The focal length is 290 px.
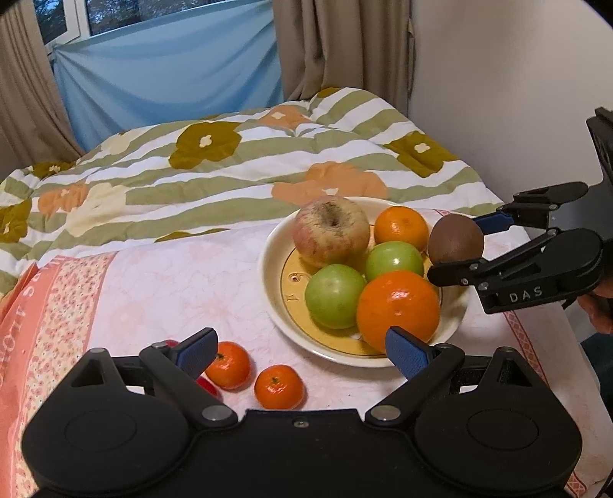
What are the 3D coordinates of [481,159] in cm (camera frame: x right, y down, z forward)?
(67.7, -40.0, 86.8)

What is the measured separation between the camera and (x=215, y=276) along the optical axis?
29.5 centimetres

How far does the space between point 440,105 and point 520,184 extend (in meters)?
0.53

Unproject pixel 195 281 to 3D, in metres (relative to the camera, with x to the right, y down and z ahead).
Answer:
(-0.113, 0.017, 0.292)

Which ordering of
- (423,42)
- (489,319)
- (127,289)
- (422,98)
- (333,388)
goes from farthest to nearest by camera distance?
(422,98) → (423,42) → (127,289) → (489,319) → (333,388)

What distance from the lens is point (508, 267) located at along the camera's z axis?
14.5 cm

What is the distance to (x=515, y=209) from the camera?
0.19 metres

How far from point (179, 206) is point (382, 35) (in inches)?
45.87

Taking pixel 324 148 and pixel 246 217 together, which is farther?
pixel 324 148

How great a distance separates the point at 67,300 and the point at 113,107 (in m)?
1.33

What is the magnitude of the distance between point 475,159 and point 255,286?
1.04 meters

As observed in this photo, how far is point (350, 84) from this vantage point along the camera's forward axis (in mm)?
1065

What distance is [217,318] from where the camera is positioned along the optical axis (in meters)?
0.26

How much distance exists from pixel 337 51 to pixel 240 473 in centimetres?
127.3

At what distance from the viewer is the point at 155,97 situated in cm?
110.4

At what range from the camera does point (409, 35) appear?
92.0 centimetres

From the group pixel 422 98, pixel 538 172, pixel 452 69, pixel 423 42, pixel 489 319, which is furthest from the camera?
pixel 422 98

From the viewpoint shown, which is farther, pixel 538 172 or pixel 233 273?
pixel 538 172

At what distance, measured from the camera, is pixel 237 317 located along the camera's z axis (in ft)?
0.86

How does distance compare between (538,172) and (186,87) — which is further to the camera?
(186,87)

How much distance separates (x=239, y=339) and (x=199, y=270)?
0.329 ft

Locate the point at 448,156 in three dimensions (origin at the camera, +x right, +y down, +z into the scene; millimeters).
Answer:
(430, -320, 718)

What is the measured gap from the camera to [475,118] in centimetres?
82.3
